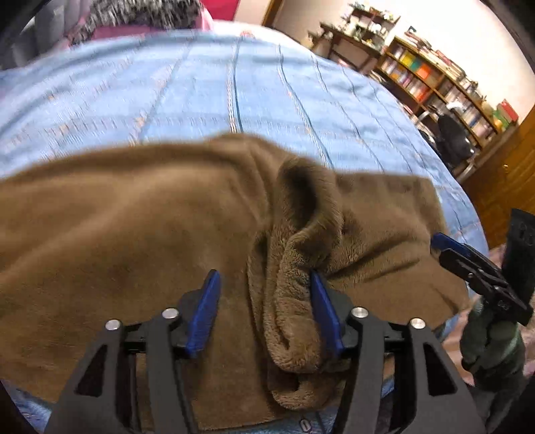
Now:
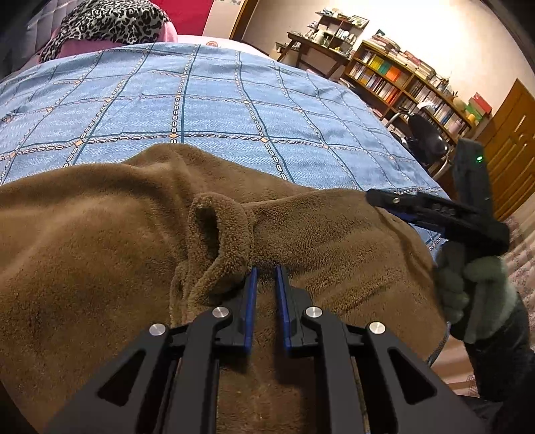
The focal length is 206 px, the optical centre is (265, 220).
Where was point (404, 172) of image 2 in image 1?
[429, 170]
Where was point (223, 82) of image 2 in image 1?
[267, 74]
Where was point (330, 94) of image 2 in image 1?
[364, 90]
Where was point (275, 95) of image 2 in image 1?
[315, 90]
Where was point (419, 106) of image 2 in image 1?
[448, 106]
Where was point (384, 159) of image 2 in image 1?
[411, 156]
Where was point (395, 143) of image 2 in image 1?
[423, 142]
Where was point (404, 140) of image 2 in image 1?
[432, 139]
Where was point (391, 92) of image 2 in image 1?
[422, 90]
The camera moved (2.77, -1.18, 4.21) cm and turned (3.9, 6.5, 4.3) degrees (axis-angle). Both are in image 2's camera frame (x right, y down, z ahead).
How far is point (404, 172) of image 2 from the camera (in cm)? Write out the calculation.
Match in image 1: (429, 170)
Lens distortion: too large to triangulate
Estimated depth ≈ 46.2 cm
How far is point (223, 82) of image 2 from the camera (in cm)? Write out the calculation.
Match in image 1: (267, 74)
Lens distortion: too large to triangulate
Estimated depth ≈ 38.0 cm
